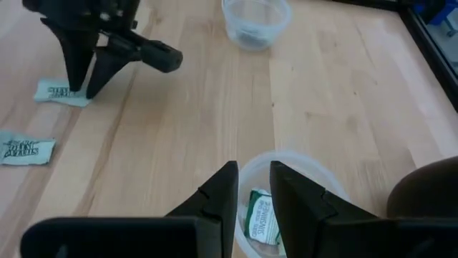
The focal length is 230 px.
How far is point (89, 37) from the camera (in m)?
0.245
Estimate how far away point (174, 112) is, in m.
0.289
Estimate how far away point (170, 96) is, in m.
0.301
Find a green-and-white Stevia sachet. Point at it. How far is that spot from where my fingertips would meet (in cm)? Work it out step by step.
Where the fingertips would meet: at (253, 170), depth ~ 10.9 cm
Green-and-white Stevia sachet: at (261, 226), depth ~ 22.3 cm
Ahead = object depth - fingertip depth = 22.3 - 10.9 = 11.4 cm
Right of the fingertips ~ 1.9 cm
Down from the fingertips ~ 7.3 cm
Total distance = sqrt(ahead**2 + right**2 + down**2) = sqrt(11.4**2 + 1.9**2 + 7.3**2) = 13.7 cm
